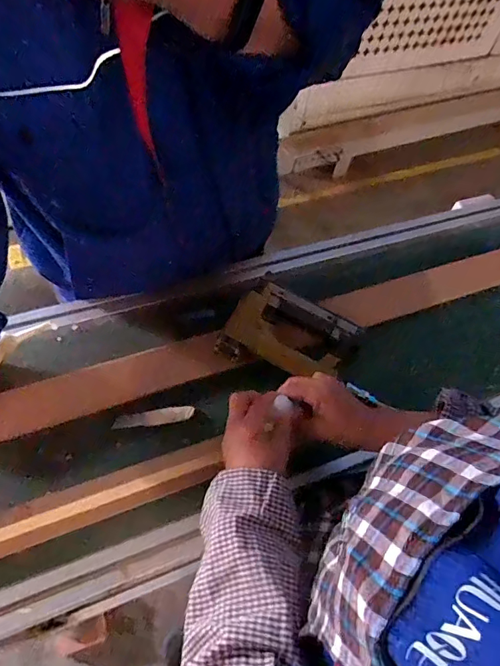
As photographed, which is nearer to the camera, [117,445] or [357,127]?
[117,445]

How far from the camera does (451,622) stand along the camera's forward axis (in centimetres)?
17.7

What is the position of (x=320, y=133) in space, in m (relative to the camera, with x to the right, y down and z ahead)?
(0.296, -0.838, 1.797)

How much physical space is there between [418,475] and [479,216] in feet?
2.481

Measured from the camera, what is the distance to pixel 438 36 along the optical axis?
1648 mm

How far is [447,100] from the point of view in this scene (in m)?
1.945

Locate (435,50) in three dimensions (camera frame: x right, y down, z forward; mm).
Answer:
(740, -1131, 1711)

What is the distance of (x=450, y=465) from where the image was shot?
24.5cm

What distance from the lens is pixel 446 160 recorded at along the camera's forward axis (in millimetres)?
2051

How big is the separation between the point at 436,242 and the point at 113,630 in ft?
3.953

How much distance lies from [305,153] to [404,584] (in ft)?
6.050

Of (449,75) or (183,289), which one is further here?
(449,75)

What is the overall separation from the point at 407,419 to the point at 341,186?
5.601 ft

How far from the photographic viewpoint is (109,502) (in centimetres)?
50.3

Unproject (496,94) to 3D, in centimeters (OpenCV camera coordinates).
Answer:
(114.5, -110.8, 198.8)

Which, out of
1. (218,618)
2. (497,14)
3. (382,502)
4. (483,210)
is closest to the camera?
(382,502)

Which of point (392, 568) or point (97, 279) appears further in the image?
point (97, 279)

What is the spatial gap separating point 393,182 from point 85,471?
1990 mm

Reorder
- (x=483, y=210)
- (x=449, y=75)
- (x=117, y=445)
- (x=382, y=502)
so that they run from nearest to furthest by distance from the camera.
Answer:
(x=382, y=502), (x=117, y=445), (x=483, y=210), (x=449, y=75)

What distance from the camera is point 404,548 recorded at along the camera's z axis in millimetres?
213

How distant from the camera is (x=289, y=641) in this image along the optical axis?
0.306 metres

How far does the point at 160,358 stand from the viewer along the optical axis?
59.9 cm

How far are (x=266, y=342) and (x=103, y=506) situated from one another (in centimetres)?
29.0
